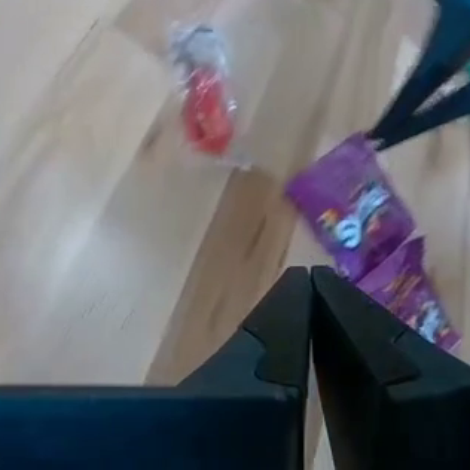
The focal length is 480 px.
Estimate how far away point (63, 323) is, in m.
0.171
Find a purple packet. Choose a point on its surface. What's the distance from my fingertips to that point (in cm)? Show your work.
Where the fingertips would meet: pixel (313, 290), depth ~ 11.0 cm
Purple packet: pixel (341, 192), depth ~ 27.2 cm
Ahead = object depth - fingertip depth = 27.2 - 11.0 = 16.2 cm
Right of the fingertips ~ 3.0 cm
Down from the fingertips ~ -2.7 cm
Total distance = sqrt(ahead**2 + right**2 + down**2) = sqrt(16.2**2 + 3.0**2 + (-2.7)**2) = 16.7 cm
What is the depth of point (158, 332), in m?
0.190
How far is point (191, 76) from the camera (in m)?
0.239
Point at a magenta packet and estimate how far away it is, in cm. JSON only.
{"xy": [396, 283], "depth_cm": 26.6}
